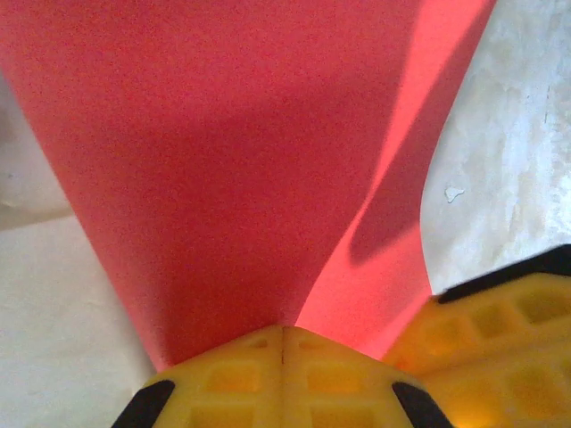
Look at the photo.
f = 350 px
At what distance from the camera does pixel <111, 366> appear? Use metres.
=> I'd estimate 0.069 m.
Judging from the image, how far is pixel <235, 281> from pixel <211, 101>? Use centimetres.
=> It's about 4.1 cm.
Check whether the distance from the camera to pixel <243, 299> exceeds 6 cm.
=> yes
